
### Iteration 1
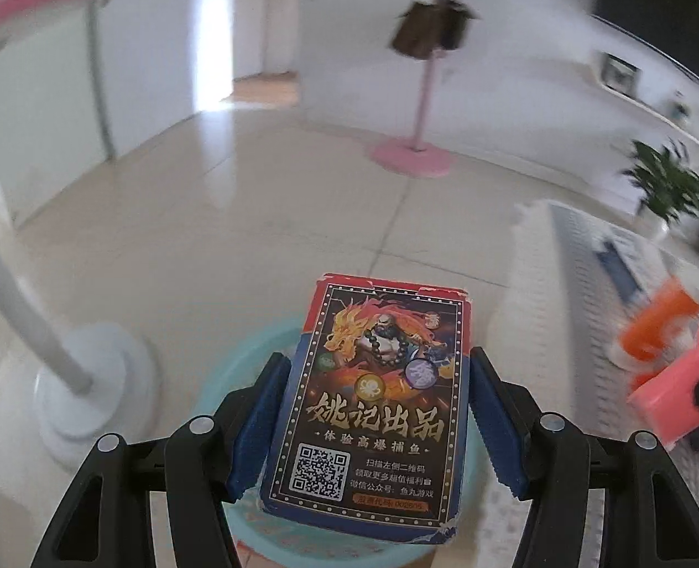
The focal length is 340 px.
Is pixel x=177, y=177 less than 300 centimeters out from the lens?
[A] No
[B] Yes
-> [B] Yes
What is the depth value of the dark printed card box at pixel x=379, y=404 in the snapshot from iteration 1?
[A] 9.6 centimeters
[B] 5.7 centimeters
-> [A] 9.6 centimeters

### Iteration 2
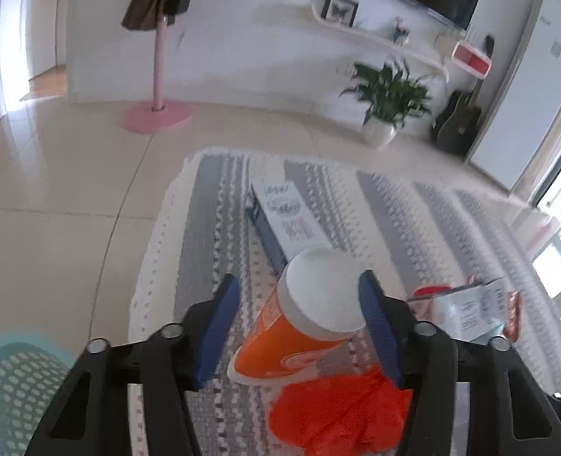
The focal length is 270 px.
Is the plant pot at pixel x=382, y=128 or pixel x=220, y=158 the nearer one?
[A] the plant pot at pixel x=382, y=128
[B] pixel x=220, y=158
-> [B] pixel x=220, y=158
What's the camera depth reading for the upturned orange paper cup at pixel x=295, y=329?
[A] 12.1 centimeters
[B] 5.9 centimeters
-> [A] 12.1 centimeters
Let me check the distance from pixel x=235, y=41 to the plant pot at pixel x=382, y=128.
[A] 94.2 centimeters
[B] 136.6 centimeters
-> [A] 94.2 centimeters

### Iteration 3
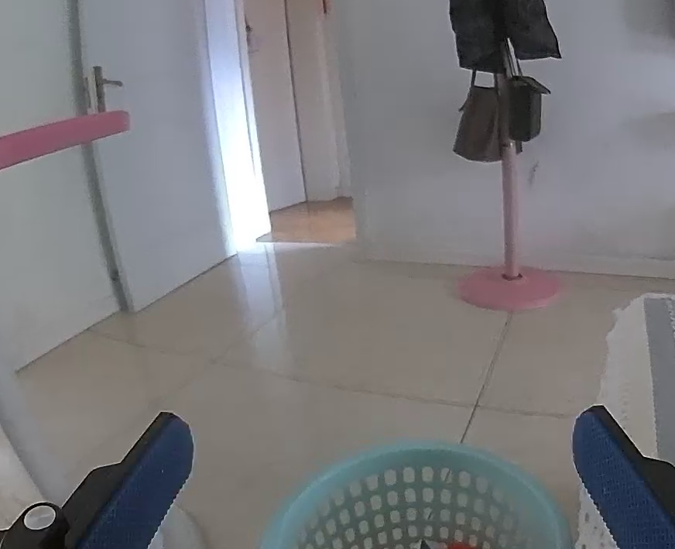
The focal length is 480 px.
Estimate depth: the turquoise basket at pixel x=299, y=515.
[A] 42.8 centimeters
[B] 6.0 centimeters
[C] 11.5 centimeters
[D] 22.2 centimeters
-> [A] 42.8 centimeters
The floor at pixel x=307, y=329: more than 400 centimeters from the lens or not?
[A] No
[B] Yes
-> [A] No
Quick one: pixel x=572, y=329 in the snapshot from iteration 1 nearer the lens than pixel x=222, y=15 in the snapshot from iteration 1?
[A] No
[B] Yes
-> [B] Yes
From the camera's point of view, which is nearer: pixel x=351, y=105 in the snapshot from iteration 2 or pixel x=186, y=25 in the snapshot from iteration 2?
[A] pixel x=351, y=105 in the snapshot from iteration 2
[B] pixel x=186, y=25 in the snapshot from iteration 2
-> [B] pixel x=186, y=25 in the snapshot from iteration 2
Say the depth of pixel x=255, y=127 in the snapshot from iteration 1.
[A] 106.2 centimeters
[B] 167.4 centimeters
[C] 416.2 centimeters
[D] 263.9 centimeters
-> [B] 167.4 centimeters
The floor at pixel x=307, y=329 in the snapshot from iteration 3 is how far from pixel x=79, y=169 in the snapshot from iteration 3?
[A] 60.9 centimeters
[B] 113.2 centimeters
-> [B] 113.2 centimeters
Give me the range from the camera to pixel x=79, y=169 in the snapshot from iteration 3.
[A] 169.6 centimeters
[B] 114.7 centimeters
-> [A] 169.6 centimeters
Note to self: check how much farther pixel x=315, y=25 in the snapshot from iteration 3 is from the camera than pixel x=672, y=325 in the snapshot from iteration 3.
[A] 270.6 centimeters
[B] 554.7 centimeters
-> [A] 270.6 centimeters
